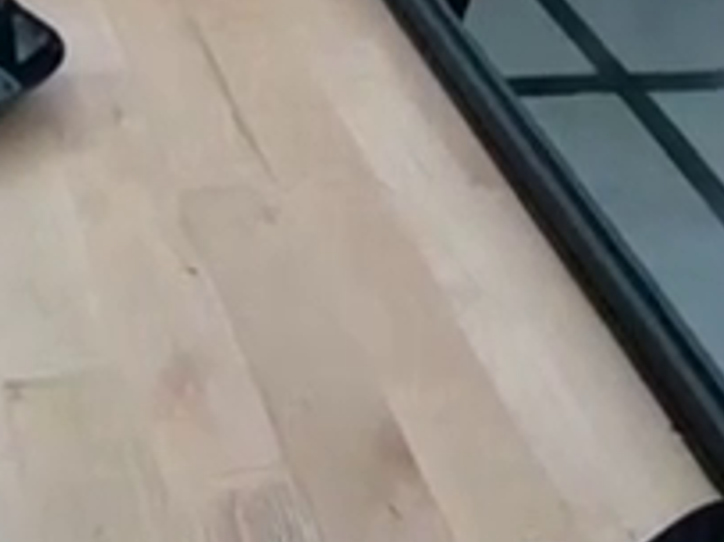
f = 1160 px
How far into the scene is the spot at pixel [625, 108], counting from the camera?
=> 95.8 inches.
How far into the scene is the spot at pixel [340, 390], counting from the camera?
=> 17.7 inches.
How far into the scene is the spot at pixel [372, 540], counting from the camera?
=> 15.7 inches.
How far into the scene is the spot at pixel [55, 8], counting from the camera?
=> 24.8 inches.
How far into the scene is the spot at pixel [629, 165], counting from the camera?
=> 89.3 inches.
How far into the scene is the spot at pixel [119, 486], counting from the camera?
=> 15.5 inches.
